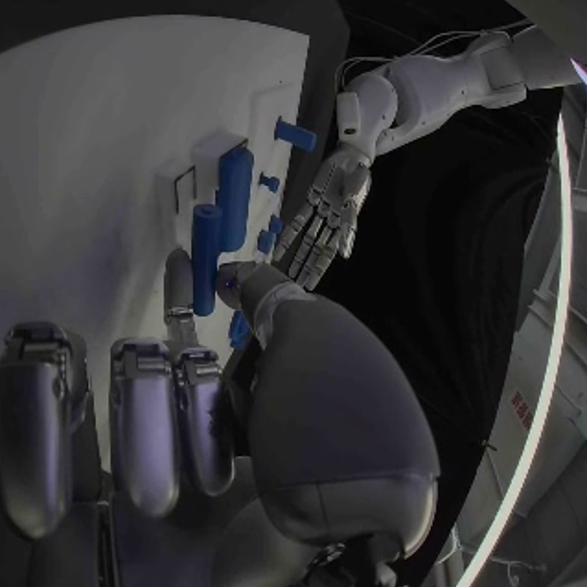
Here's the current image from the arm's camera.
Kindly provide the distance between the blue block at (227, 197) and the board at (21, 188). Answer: 4.7 inches
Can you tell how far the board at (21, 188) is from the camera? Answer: 1.8 inches
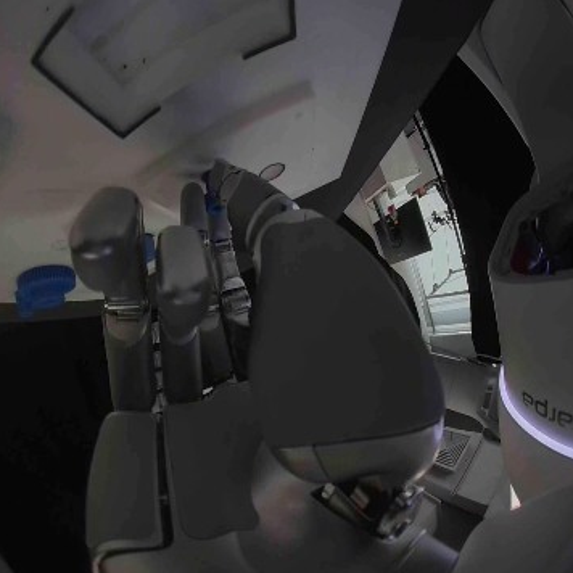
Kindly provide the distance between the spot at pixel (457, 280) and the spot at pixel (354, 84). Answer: 166.5 inches
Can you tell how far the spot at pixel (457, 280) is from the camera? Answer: 123.7 inches
